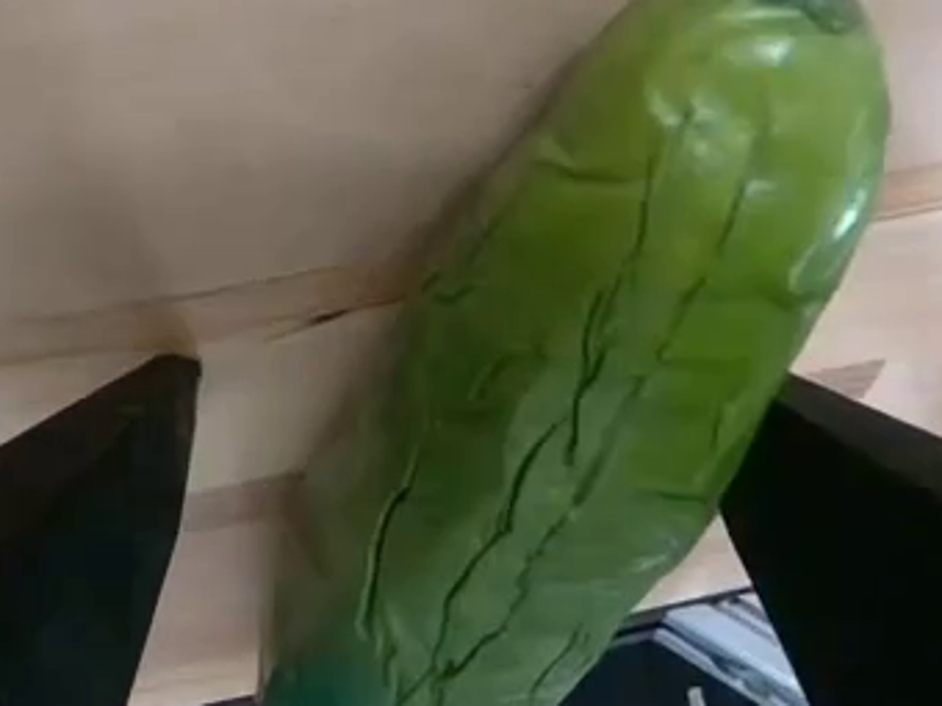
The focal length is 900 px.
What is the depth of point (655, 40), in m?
0.072
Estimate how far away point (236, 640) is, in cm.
17.6
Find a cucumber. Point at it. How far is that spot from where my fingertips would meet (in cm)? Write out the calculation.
Where the fingertips would meet: pixel (456, 385), depth ≈ 10.9 cm
Cucumber: pixel (508, 496), depth ≈ 8.9 cm
Forward = object depth − fingertip depth = 8.9 − 10.9 = -2.0 cm
Right of the fingertips ≈ 0.3 cm
Down from the fingertips ≈ 0.8 cm
Distance = √(forward² + right² + down²) = √((-2.0)² + 0.3² + 0.8²) = 2.2 cm
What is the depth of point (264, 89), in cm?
8.0
